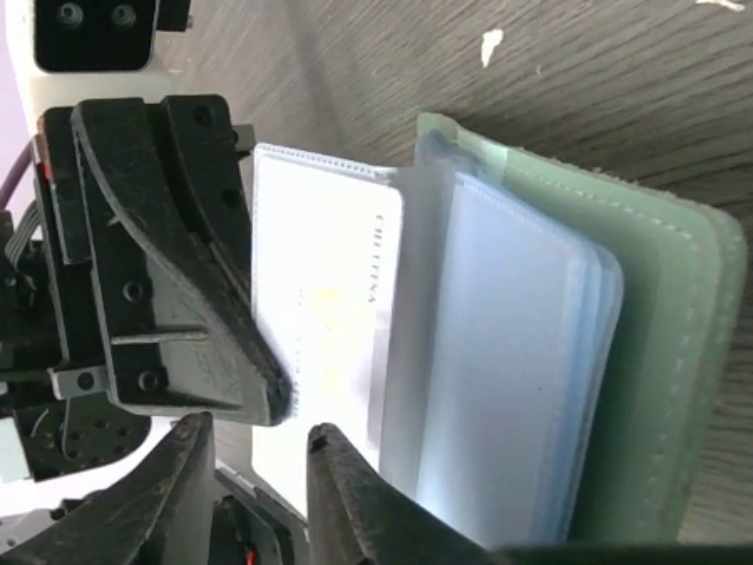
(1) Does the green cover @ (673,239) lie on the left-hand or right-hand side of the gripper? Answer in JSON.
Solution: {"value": "right"}
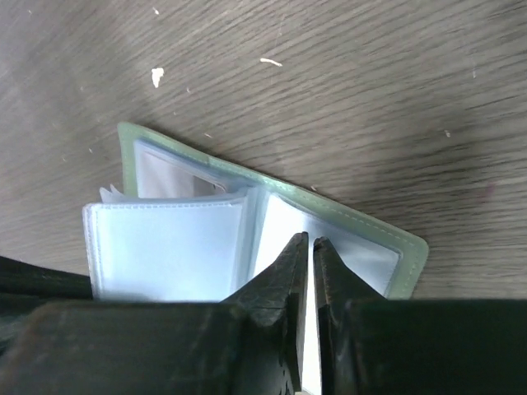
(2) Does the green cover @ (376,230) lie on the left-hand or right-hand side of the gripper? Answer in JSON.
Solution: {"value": "right"}
